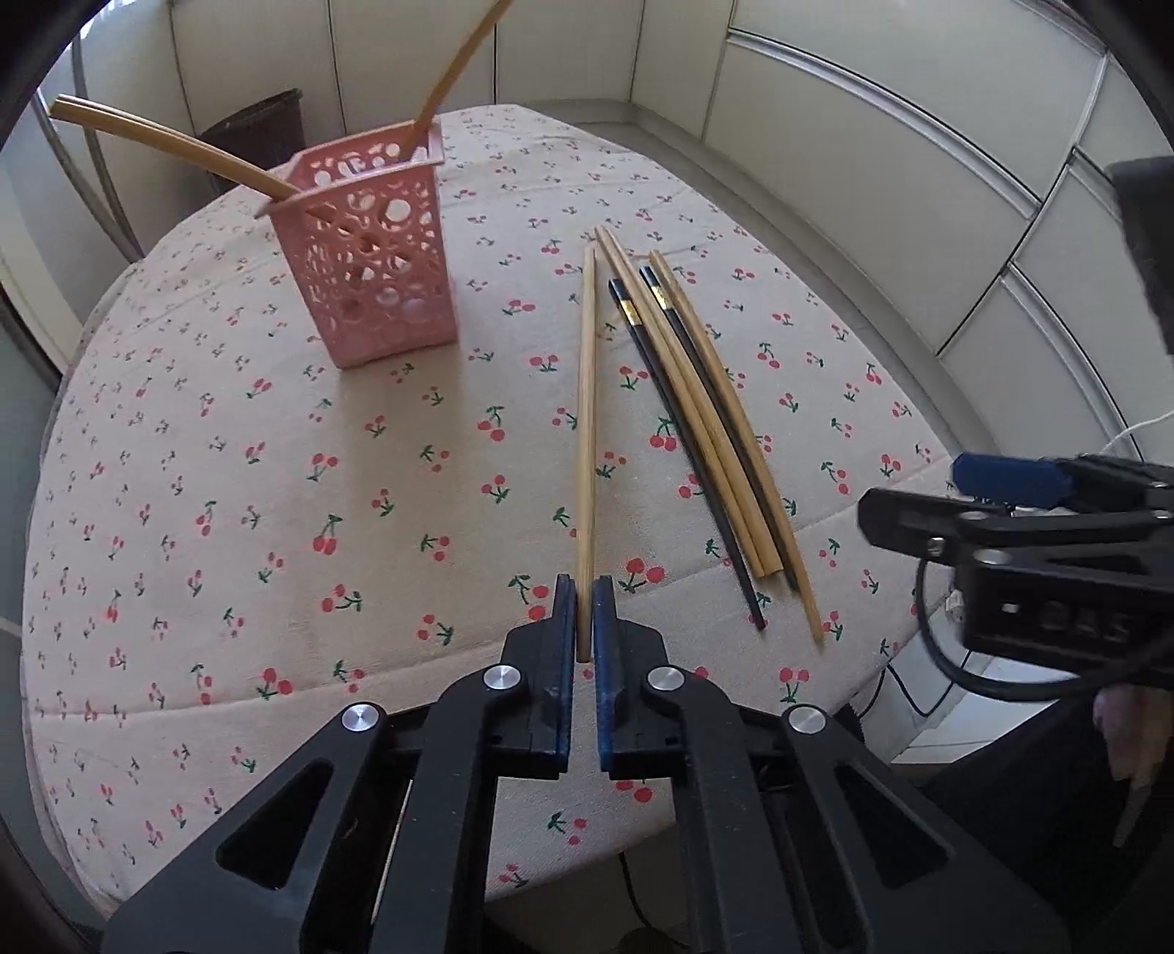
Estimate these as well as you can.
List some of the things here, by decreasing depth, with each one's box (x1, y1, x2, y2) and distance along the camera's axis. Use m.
1. black chopstick: [608, 279, 767, 630], 0.244 m
2. pink plastic basket: [258, 120, 456, 368], 0.151 m

